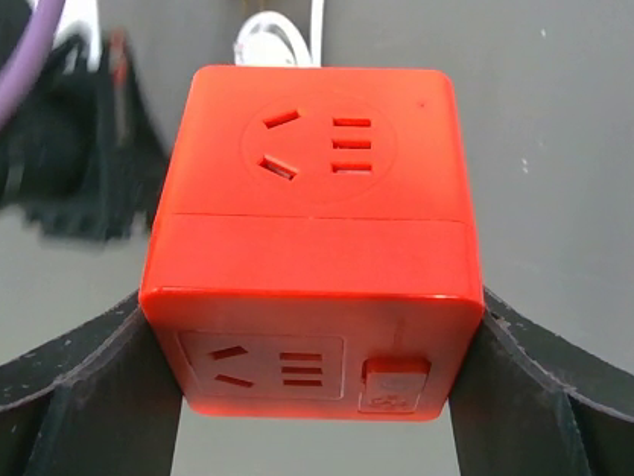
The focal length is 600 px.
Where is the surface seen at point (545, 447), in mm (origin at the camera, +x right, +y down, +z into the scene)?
(30, 27, 78)

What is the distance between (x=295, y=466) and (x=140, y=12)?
31.4 centimetres

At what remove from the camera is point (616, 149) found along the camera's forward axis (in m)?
0.353

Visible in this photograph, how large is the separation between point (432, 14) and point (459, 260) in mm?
312

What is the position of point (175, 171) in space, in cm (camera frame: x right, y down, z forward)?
(-2.8, -1.3, 11.7)

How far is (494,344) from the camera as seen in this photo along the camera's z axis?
0.327ft

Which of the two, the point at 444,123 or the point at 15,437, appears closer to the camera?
the point at 15,437

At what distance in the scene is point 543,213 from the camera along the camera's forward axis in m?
0.357

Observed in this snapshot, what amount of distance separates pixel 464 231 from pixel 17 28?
15.1cm

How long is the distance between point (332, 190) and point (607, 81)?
31.3cm

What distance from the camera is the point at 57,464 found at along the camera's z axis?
0.074 metres

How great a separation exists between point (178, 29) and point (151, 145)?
0.124 m

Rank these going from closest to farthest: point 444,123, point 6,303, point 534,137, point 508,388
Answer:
point 508,388, point 444,123, point 534,137, point 6,303

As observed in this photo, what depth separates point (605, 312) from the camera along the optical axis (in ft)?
1.147

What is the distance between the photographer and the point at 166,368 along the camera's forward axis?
120 millimetres

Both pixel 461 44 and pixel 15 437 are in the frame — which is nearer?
pixel 15 437

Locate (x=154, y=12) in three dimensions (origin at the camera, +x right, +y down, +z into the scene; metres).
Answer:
(-0.112, -0.155, 0.401)

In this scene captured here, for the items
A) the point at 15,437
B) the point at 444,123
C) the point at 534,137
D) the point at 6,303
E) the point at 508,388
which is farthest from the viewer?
the point at 6,303

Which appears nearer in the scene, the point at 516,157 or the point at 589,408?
the point at 589,408

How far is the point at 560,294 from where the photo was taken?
0.354 meters

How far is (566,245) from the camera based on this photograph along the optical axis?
0.355 meters

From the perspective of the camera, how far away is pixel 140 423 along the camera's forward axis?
10.5 cm

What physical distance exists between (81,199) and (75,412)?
21.8 cm
